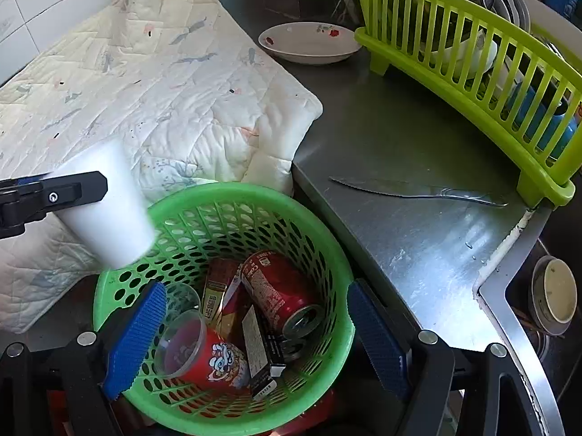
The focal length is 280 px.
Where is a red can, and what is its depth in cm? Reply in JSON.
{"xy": [281, 294], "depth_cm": 29.2}
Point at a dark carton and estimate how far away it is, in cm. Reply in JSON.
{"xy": [262, 354], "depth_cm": 28.2}
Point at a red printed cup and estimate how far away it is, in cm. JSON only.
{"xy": [209, 358], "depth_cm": 26.0}
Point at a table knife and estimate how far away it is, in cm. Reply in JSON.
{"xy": [412, 187], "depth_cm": 25.2}
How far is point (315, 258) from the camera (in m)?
0.298
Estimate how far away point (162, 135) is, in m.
0.327
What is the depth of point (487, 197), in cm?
23.1
